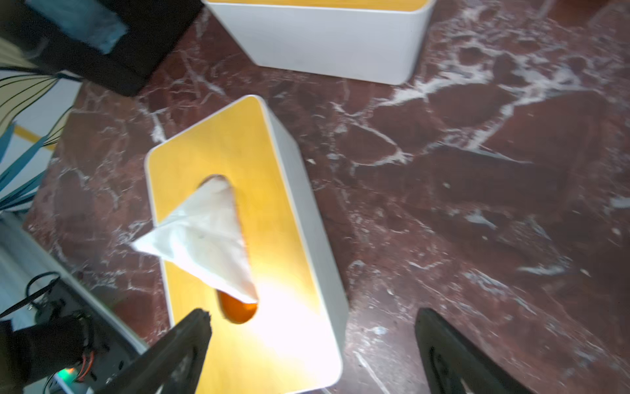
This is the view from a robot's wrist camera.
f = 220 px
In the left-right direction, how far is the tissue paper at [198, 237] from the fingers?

Left by 78 millimetres

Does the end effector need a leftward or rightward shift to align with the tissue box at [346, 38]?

Right

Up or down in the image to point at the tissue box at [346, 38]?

Up

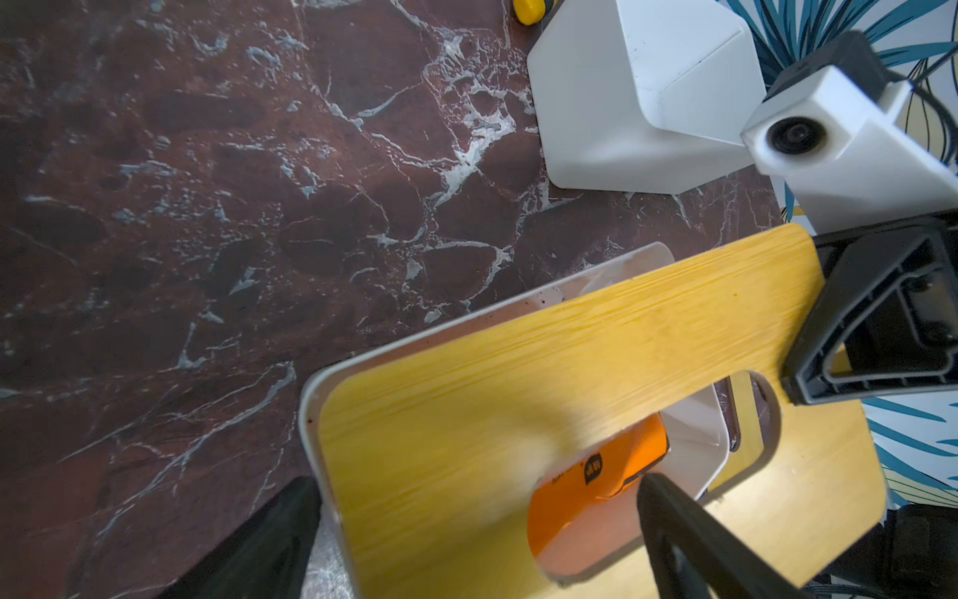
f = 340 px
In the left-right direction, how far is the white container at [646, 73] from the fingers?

Right by 183 millimetres

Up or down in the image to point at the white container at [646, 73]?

Up

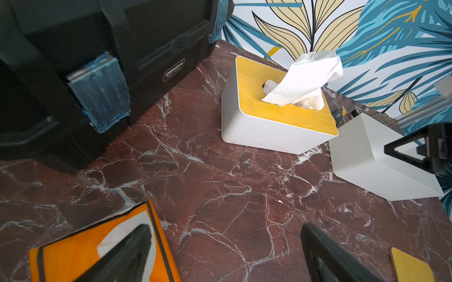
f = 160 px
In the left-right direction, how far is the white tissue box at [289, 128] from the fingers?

Right by 110 millimetres

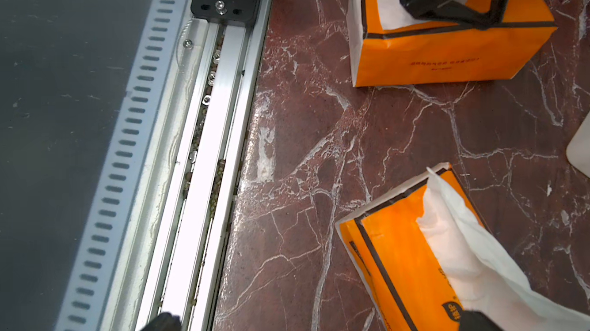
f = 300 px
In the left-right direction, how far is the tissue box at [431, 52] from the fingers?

Right by 97 millimetres

